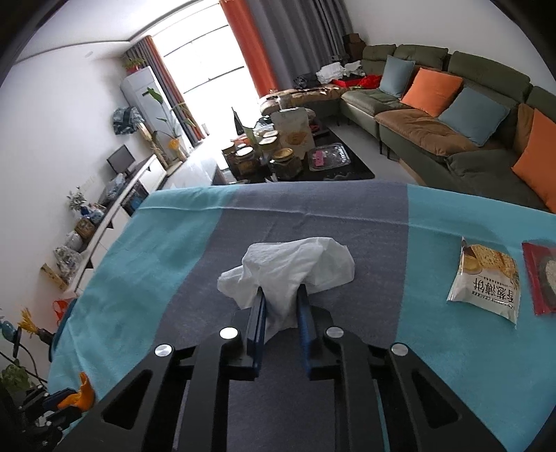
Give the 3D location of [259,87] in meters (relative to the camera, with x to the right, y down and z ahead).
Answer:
(-0.325, -2.470, 2.775)

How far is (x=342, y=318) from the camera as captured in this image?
11.6 cm

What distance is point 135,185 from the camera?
1.931 metres

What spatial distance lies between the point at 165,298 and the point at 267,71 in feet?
11.934

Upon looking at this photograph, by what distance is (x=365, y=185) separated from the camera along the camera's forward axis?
6.91 inches

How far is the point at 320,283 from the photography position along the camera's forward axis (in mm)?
124

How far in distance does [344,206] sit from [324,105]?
221.6 cm

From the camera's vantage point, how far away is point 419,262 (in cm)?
11.9

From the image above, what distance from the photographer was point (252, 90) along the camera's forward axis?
116.57 inches

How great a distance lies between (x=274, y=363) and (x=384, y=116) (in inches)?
61.93

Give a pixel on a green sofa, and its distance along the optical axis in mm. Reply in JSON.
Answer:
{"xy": [399, 128], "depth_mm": 1016}

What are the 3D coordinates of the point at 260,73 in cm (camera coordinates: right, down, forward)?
(-30.8, -264.5, 259.8)

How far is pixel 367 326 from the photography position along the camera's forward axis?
0.108 m

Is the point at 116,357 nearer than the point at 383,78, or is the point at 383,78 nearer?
the point at 116,357

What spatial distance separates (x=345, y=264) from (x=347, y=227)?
38 mm

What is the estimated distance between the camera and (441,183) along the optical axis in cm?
80.5

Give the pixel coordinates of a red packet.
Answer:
(538,278)

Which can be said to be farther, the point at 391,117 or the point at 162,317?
the point at 391,117

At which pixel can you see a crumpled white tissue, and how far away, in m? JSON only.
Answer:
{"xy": [292, 267], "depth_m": 0.116}

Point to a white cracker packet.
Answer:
[487,284]
